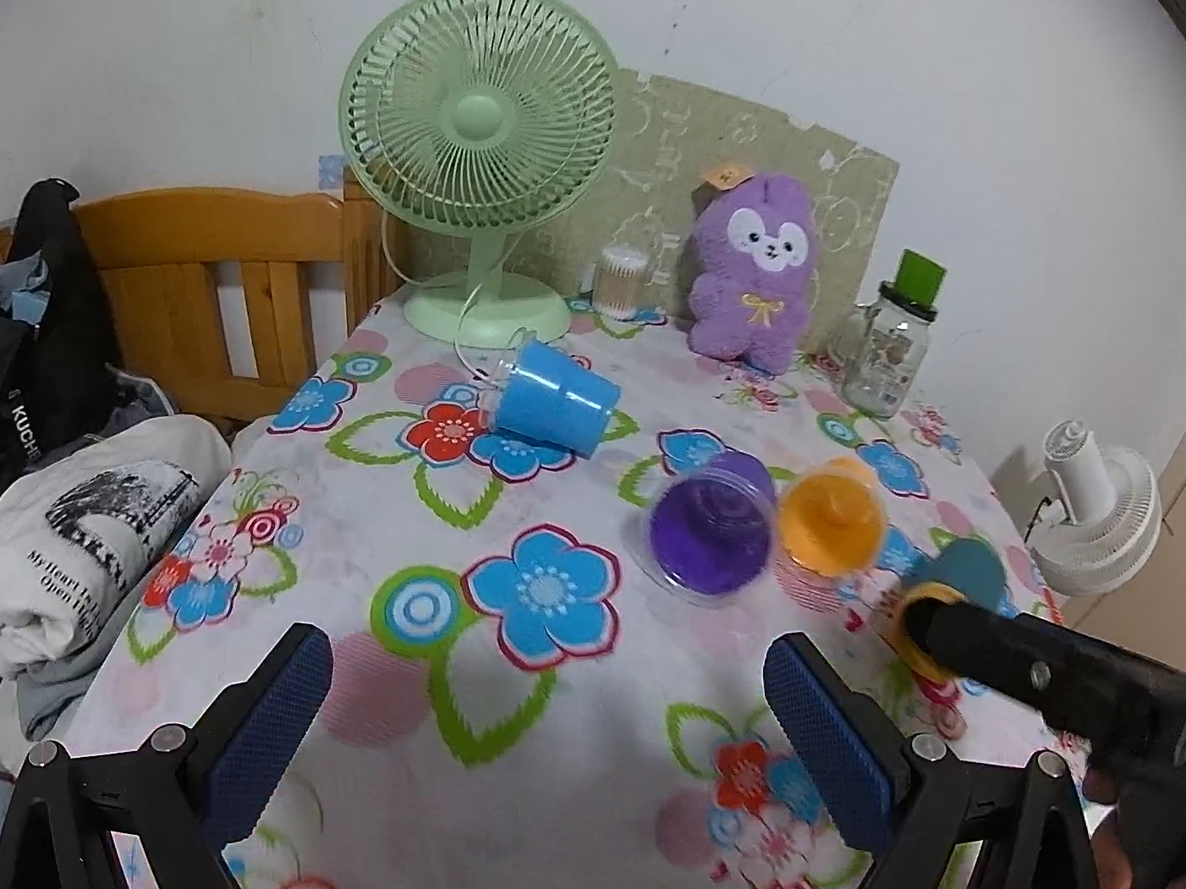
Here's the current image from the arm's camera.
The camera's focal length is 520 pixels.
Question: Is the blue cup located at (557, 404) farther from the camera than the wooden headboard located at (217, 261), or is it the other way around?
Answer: The wooden headboard.

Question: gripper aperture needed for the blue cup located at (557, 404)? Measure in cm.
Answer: 8.2cm.

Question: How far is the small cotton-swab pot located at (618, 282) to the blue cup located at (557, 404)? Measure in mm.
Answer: 275mm.

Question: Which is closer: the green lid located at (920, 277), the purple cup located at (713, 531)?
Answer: The purple cup.

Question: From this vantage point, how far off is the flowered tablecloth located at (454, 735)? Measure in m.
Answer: 0.207m.

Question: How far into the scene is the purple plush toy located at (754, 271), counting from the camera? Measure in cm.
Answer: 46.5cm.

